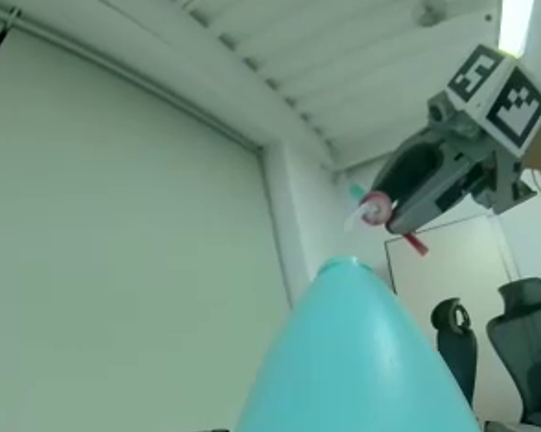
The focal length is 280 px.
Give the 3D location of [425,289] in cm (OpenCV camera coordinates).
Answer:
(121.3, 54.6, 190.7)

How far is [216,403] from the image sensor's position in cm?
113.8

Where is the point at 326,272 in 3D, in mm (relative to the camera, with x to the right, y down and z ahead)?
(23, 23, 113)

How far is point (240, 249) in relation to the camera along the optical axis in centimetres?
175.0

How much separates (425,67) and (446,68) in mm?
189

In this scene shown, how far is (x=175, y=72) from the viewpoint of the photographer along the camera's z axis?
1.620 meters

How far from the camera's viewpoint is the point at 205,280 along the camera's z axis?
1.439m

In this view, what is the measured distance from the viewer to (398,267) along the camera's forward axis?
2120 millimetres

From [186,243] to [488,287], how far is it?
207.3cm

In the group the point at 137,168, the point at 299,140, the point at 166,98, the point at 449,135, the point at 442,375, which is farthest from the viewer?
the point at 299,140

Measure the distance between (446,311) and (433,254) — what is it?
1026 mm

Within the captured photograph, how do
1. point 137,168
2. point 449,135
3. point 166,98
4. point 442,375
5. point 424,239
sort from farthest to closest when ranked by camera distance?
point 424,239
point 166,98
point 137,168
point 449,135
point 442,375

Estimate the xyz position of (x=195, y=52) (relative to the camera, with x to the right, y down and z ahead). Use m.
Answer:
(-0.451, -0.937, 1.626)

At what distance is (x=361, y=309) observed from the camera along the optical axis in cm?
8.9

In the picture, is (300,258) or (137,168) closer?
(137,168)

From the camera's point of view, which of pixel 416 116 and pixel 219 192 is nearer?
pixel 219 192

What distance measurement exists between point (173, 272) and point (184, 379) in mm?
483

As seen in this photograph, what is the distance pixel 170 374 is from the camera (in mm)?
1061

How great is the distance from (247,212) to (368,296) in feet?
6.169

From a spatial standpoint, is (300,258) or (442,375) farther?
(300,258)

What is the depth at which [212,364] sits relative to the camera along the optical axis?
4.046ft

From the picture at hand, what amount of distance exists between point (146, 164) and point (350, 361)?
1.540m

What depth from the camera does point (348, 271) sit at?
0.109 metres
